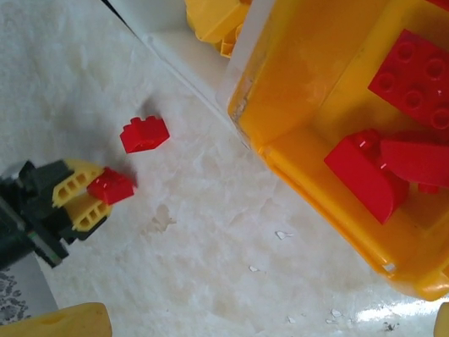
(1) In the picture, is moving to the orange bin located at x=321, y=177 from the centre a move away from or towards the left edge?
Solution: away from
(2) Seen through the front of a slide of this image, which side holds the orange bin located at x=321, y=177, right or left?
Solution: right
